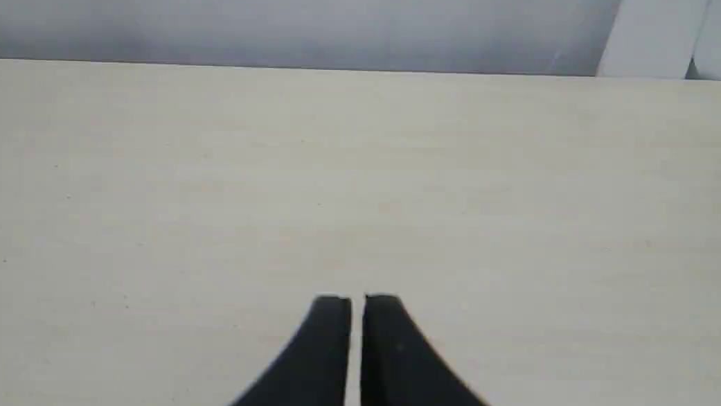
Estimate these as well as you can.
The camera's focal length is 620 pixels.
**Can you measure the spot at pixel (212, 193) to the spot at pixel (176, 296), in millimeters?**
114 millimeters

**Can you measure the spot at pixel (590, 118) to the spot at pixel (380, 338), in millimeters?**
569 millimeters

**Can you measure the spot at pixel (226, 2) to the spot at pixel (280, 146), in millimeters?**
234 millimeters

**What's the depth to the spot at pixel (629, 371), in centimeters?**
34.2 centimeters

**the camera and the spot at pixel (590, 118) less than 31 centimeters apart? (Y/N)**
N

